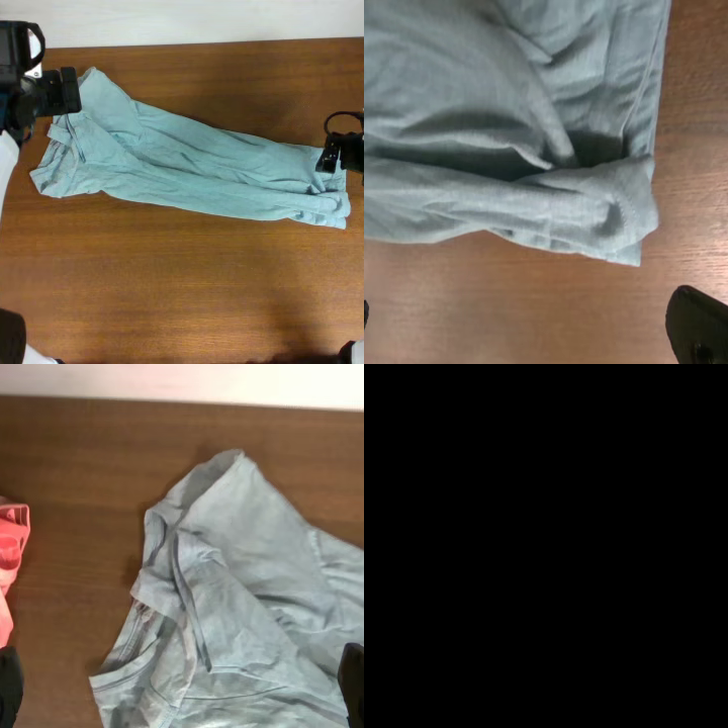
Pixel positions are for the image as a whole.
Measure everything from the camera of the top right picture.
The lateral offset of the T-shirt @ (428, 131) from the gripper fingertips is 6.2cm to the left.
For the fingertips to be even with the T-shirt @ (428, 131), the arm must advance 15.1cm.
